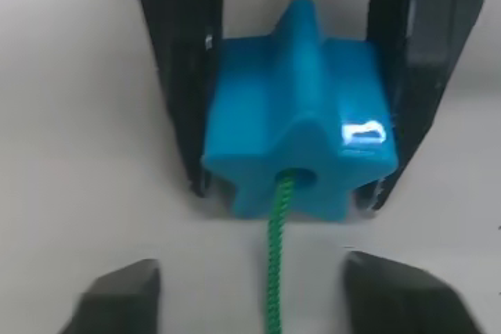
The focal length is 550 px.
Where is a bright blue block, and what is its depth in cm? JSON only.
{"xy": [298, 104], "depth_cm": 8.3}
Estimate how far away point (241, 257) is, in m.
0.103
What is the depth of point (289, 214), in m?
0.108
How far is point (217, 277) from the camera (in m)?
0.101
